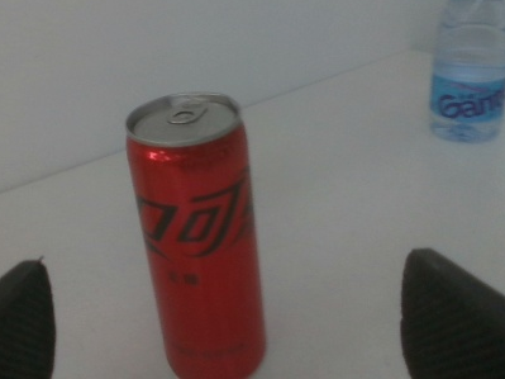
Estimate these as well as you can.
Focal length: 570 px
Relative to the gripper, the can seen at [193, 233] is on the left.
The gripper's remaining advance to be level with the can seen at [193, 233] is 12.0 centimeters.
